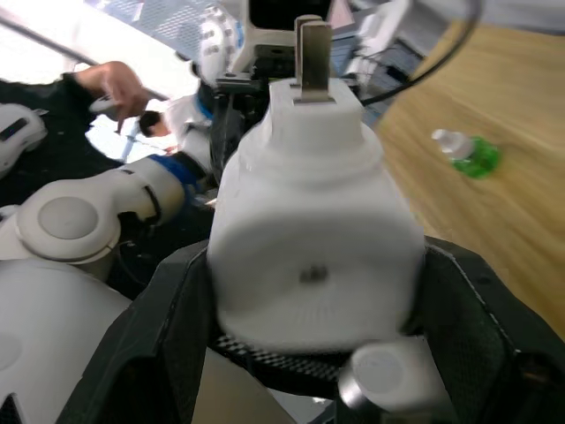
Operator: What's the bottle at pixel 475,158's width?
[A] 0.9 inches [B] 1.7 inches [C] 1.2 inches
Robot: [B] 1.7 inches
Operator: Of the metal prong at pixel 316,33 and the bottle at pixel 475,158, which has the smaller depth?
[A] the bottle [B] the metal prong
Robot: [B] the metal prong
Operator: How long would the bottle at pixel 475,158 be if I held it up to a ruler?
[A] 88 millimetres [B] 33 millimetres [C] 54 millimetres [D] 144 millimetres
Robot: [A] 88 millimetres
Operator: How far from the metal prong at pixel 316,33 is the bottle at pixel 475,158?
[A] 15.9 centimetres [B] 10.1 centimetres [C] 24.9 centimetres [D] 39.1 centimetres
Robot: [D] 39.1 centimetres
